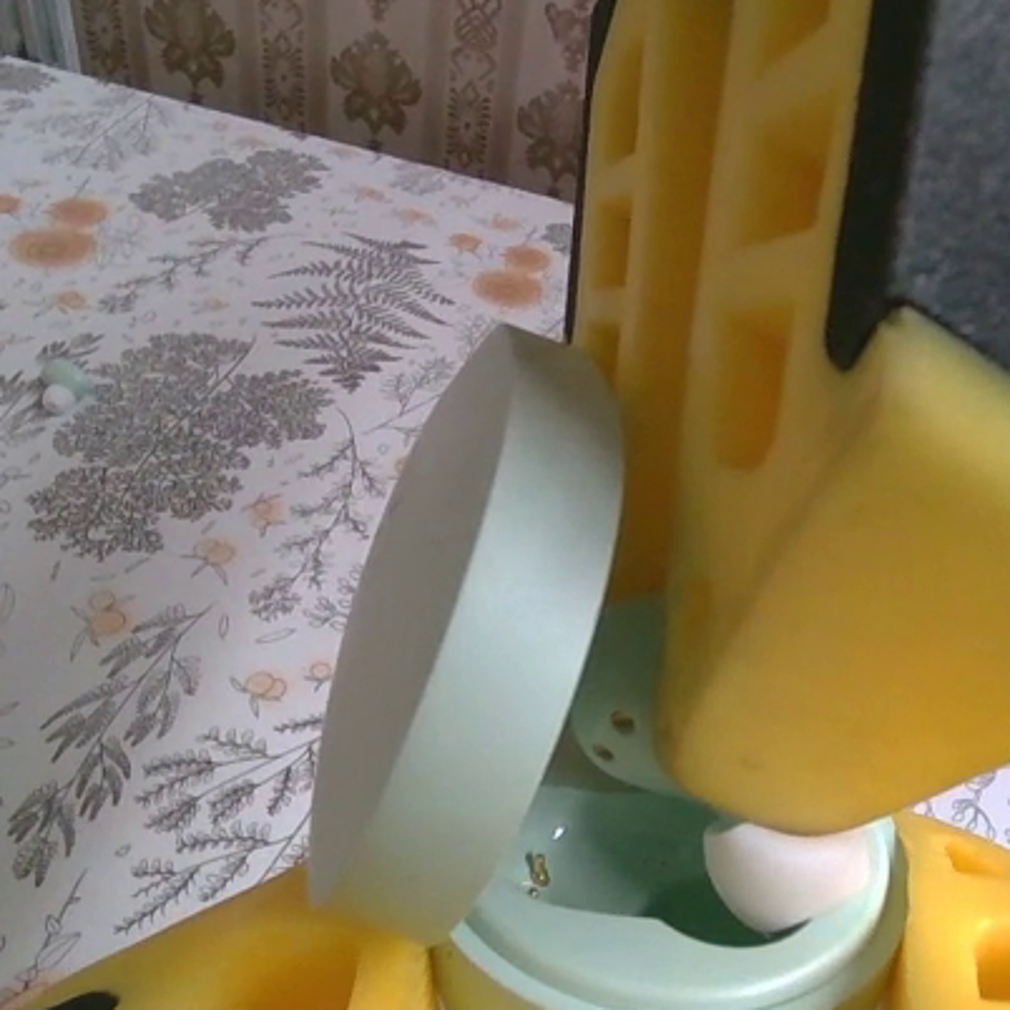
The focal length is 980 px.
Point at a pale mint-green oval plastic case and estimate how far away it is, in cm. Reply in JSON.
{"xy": [501, 822], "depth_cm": 5.4}
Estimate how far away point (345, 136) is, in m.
0.74
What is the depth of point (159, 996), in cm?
6.2
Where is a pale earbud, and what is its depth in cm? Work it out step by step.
Position in the image: (775, 880)
Endpoints: (710, 876), (865, 884)
Apparent size = sqrt((865 - 710)**2 + (884 - 876)**2) = 155 px
Physical size ~ 1.1 cm
Depth = focal length * physical size / apparent size = 980 * 1.1 / 155 = 7.0 cm
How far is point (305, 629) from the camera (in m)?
0.36
